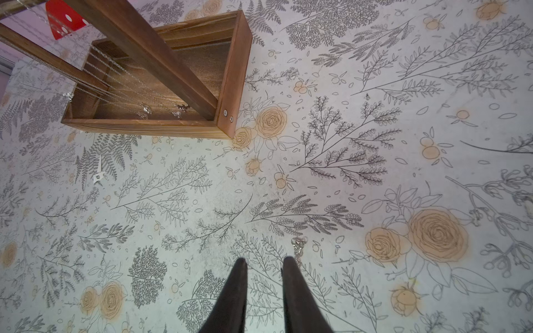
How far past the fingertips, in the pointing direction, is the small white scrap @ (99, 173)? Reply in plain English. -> To be level with the small white scrap @ (99, 173), the gripper must still advance 6.6 inches.
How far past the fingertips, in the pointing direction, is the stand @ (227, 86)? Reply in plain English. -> To be level with the stand @ (227, 86), the gripper must still advance 6.4 inches.
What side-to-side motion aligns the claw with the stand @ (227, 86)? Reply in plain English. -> The side offset from the fingertips to the stand @ (227, 86) works out to 1.6 inches to the left.
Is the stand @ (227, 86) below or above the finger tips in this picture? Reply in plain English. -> In the picture, the stand @ (227, 86) is above the finger tips.
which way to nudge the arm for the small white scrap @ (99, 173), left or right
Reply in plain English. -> Measured against the claw, the small white scrap @ (99, 173) lies left.
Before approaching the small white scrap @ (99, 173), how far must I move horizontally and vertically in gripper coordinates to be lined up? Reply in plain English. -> The sideways and vertical offset from the gripper's axis to the small white scrap @ (99, 173) is 9.3 inches to the left and 1.8 inches down.
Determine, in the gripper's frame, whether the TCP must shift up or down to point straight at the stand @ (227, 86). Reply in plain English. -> In the gripper's own frame, pointing straight at the stand @ (227, 86) requires the gripper to move up.
